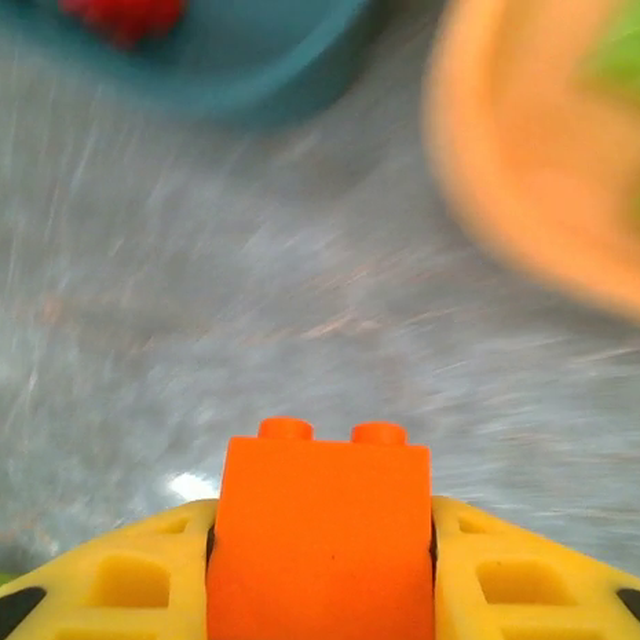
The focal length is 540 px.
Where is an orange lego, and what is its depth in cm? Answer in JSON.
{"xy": [320, 564], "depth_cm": 7.5}
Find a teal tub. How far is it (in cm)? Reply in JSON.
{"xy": [244, 62], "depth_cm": 20.2}
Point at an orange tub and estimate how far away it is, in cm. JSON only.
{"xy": [544, 158], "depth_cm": 18.5}
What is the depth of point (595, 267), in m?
0.18
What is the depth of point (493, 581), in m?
0.07
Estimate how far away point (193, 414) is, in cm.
21.5
